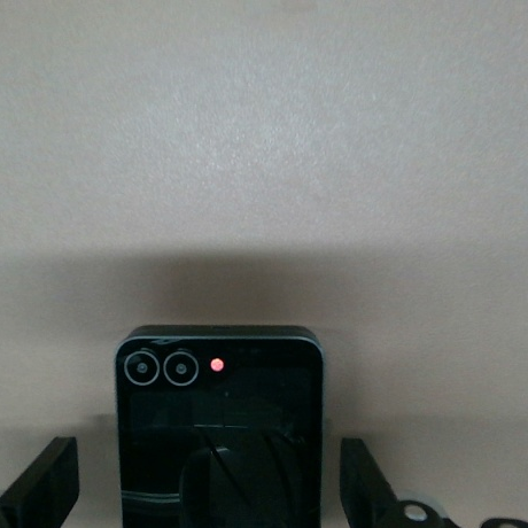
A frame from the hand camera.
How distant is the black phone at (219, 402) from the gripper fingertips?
About 33 mm.

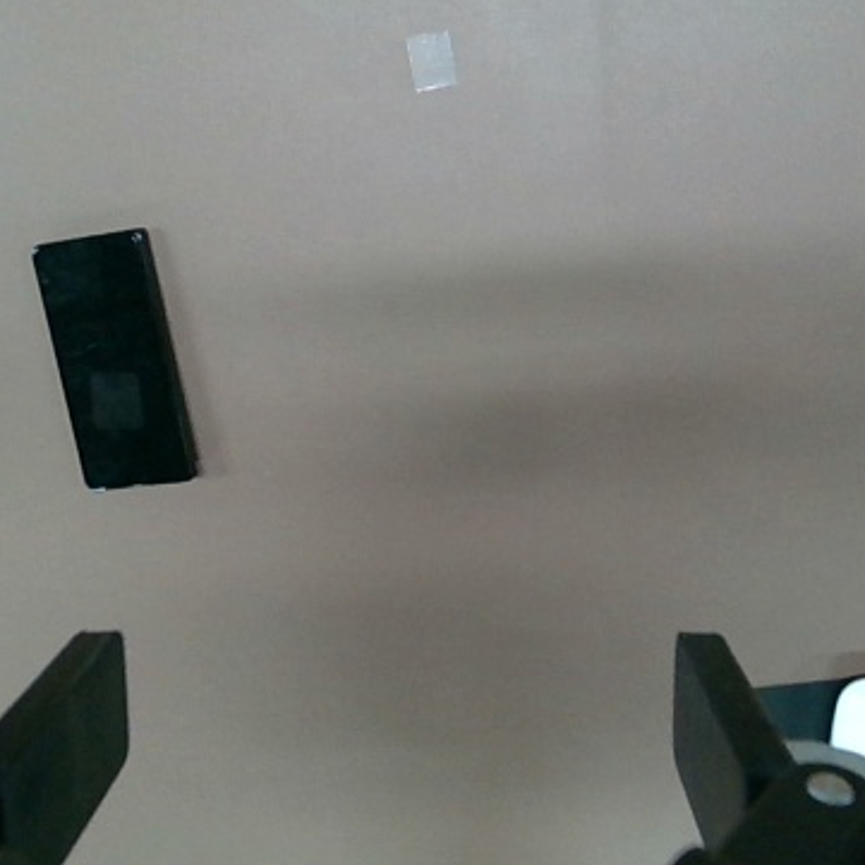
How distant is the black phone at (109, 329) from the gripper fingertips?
About 444 mm.

